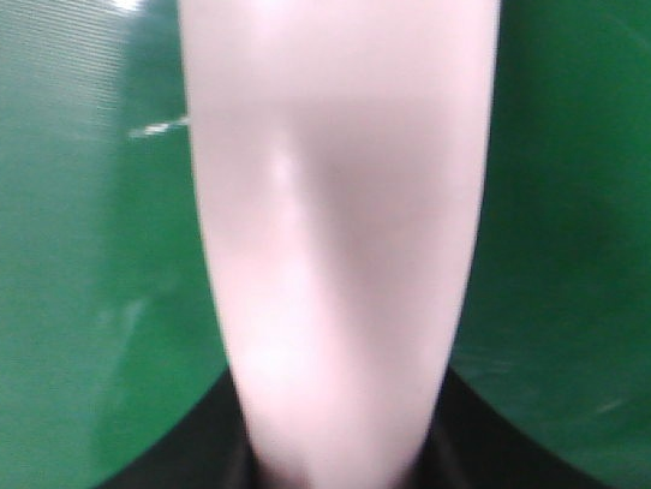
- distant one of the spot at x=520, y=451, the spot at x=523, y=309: The spot at x=523, y=309
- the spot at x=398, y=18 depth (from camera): 72 millimetres
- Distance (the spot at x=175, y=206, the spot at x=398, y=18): 120 millimetres
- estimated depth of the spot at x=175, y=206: 178 millimetres
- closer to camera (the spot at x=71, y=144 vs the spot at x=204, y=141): The spot at x=204, y=141
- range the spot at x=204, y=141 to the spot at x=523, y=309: 143 millimetres
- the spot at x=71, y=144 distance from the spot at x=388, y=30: 127 millimetres
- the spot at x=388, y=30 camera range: 72 millimetres
